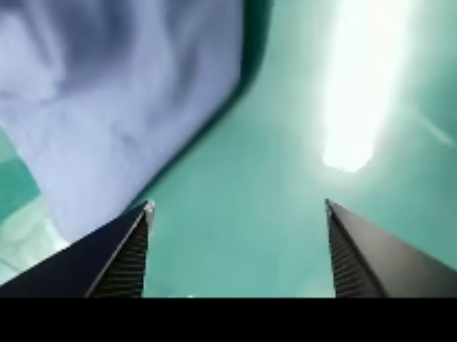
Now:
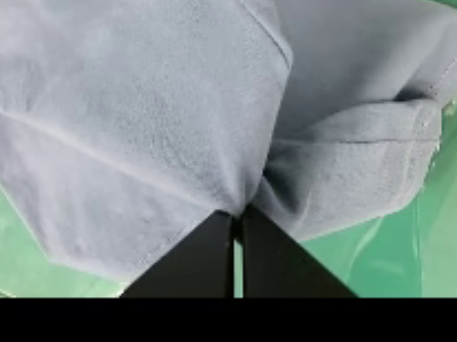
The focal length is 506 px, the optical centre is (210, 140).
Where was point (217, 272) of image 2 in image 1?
on the gripper
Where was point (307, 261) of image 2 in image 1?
on the gripper
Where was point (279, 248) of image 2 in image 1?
on the gripper
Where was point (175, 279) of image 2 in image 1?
on the gripper
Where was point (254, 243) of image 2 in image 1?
on the gripper
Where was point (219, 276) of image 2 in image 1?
on the gripper
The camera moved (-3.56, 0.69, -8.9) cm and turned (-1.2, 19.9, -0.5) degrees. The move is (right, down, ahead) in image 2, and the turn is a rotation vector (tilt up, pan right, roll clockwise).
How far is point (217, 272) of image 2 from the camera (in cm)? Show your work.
Match in image 1: it moves with the camera, so can't triangulate
Depth ≈ 11.5 cm
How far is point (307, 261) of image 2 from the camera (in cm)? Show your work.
Match in image 1: it moves with the camera, so can't triangulate
Depth ≈ 12.2 cm
